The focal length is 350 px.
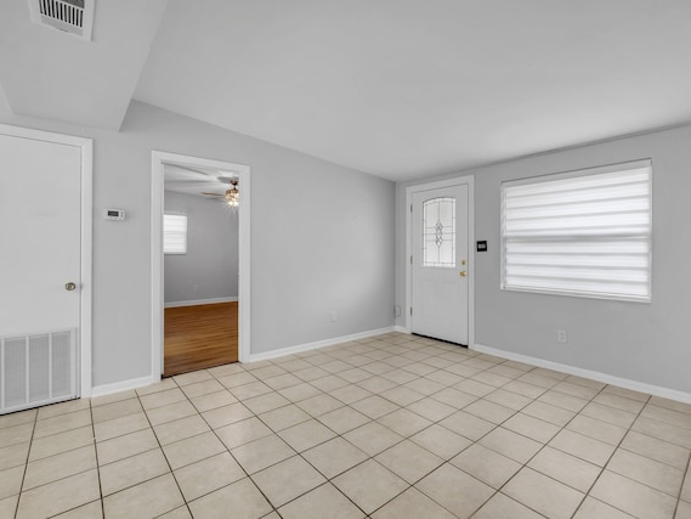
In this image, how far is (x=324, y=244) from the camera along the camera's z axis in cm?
461

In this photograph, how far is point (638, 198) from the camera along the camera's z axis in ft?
9.99

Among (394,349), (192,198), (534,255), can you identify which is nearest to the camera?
(534,255)

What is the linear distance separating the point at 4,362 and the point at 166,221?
558 centimetres

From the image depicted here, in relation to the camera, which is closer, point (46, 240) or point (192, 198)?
point (46, 240)

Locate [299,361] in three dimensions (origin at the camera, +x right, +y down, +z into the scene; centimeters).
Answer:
(-52, 117, 400)

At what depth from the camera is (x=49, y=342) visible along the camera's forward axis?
9.64ft

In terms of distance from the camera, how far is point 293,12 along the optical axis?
2.02 metres

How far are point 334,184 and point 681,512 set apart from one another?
13.8 ft

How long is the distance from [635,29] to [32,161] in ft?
14.0

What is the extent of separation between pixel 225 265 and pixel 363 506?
7.77m

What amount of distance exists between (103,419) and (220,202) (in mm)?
6639

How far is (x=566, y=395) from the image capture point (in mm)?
2972

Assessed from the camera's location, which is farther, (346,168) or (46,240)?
(346,168)

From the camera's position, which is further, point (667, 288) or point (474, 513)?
point (667, 288)

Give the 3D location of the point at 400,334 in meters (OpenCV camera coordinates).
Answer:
(0.84, 1.14, 5.22)

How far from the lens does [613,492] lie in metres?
1.77

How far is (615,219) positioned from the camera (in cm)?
317

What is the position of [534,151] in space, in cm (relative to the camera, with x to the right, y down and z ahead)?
(204, -116, 362)

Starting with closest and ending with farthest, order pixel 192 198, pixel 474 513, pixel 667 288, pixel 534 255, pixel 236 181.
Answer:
pixel 474 513
pixel 667 288
pixel 534 255
pixel 236 181
pixel 192 198

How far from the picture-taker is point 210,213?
8.57 meters

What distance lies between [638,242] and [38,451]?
192 inches

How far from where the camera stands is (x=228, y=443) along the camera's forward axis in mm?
2325
